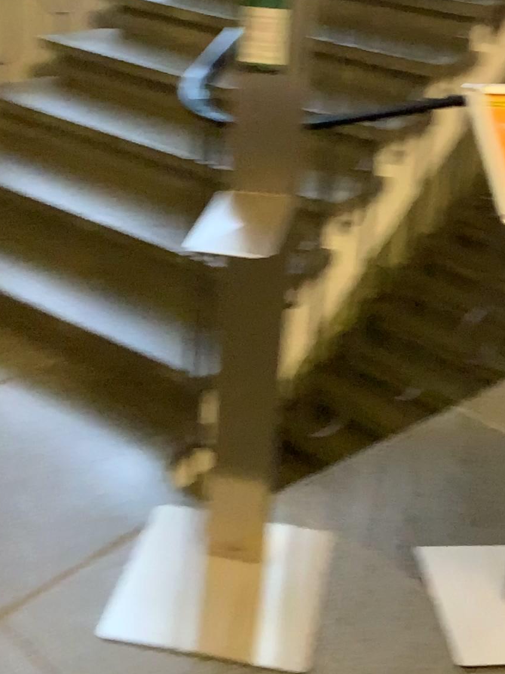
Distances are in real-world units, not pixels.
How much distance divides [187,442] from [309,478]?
314mm

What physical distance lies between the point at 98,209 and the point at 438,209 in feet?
3.65

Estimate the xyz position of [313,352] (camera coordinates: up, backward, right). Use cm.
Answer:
(-4, -255, 16)

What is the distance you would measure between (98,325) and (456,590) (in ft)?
3.90

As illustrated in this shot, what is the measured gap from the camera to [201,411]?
2164 millimetres

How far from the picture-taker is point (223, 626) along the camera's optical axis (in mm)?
1962

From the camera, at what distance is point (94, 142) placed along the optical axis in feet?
11.0

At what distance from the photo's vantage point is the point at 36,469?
7.69 feet

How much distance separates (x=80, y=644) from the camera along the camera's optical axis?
1.88 m

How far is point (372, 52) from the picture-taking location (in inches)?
128

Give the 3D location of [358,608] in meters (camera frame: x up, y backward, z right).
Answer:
(-0.55, -2.00, 0.22)

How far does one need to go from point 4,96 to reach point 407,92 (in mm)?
1536

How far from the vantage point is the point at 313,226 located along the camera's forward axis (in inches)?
90.8

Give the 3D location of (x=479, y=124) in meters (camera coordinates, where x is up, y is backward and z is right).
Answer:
(0.36, -1.55, 0.38)

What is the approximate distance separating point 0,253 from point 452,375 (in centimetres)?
146

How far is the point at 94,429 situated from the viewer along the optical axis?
252 centimetres

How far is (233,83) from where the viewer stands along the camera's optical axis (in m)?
1.64
